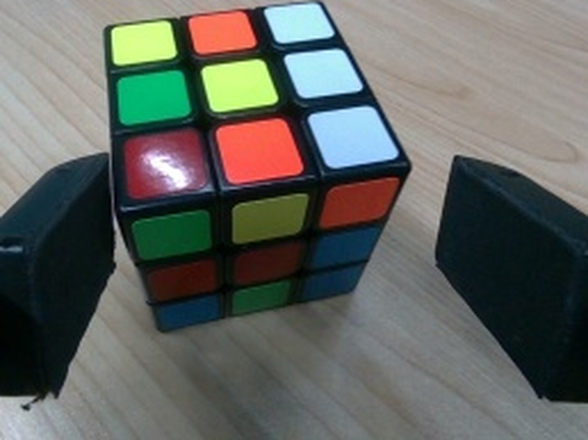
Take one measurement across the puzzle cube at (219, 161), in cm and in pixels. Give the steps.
Actual size ≈ 4.5 cm
Opposite edges: (114, 183), (390, 126)
Apparent size = √((390 - 114)² + (183 - 126)²) = 282 px
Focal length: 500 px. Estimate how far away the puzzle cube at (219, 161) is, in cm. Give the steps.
Depth = focal length × actual size / apparent size = 500 × 4.5 / 282 = 8.0 cm
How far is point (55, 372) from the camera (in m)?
0.070
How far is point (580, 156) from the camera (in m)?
0.166
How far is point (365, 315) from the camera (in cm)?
13.2
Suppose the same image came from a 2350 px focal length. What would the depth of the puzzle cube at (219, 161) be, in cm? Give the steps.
Depth = focal length × actual size / apparent size = 2350 × 4.5 / 282 = 37.5 cm
